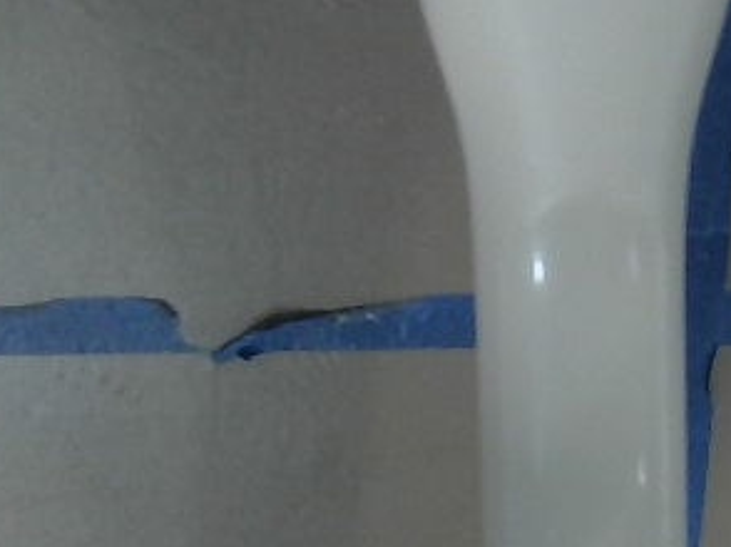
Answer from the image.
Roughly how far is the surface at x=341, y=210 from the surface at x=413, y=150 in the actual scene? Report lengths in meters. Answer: 0.015 m or so.
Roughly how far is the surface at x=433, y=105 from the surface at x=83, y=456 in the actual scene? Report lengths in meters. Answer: 0.086 m or so.
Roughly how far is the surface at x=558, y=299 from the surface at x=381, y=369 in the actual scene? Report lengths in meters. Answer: 0.086 m or so.
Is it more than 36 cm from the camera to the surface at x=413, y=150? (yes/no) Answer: no
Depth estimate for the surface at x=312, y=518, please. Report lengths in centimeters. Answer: I'd estimate 20.5 cm.
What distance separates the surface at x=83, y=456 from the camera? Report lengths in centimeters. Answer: The surface at x=83, y=456 sits about 20.3 cm away.
